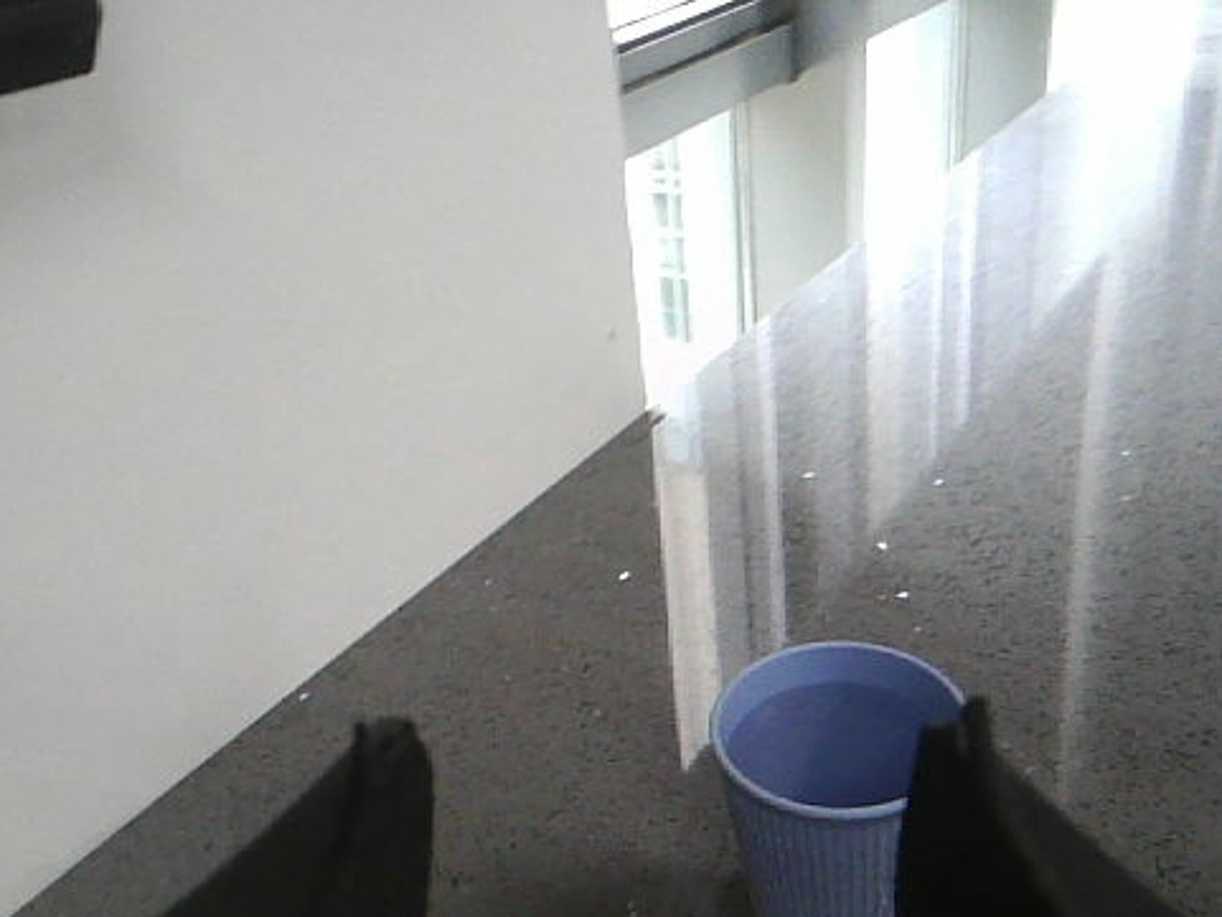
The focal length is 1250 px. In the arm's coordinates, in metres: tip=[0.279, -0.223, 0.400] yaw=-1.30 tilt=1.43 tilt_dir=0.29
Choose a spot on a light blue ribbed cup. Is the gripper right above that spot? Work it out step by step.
Light blue ribbed cup: at (816, 727)
Spot straight below the gripper: below the image
Gap right in the image ~ 0.025 m
Gap up in the image ~ 0.248 m
Image right, in the arm's axes = (cos(yaw), sin(yaw)) = (cos(-1.30), sin(-1.30)) = (0.267, -0.964)
Image up, in the arm's axes = (-sin(yaw), cos(yaw)) = (0.964, 0.267)
Move = gap right * image right + gap up * image up = 0.025 * (0.267, -0.964) + 0.248 * (0.964, 0.267) = (0.246, 0.042) m
Target = tip + move = (0.279, -0.223) + (0.246, 0.042) = (0.525, -0.181) m
Distance to move = sqrt(0.246**2 + 0.042**2) = 0.250 m
Lined up (within 0.02 m)? 0.250 >= 0.02, so no
